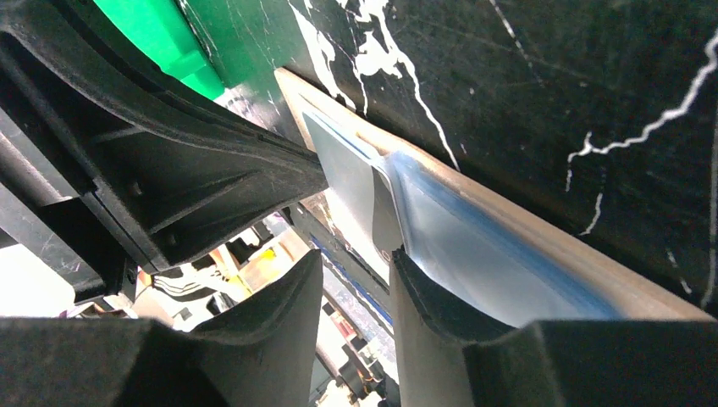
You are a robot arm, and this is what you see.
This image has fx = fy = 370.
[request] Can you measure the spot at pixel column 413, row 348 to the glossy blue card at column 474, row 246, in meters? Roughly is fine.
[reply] About 0.03 m
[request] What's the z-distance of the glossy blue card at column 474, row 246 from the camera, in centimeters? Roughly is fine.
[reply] About 10 cm
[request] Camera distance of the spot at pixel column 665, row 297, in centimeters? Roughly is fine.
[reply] About 7 cm
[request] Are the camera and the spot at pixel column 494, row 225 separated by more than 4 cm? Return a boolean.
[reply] True
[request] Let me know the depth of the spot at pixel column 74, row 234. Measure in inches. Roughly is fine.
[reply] About 5 in
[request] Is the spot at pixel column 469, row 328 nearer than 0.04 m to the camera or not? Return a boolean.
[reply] False
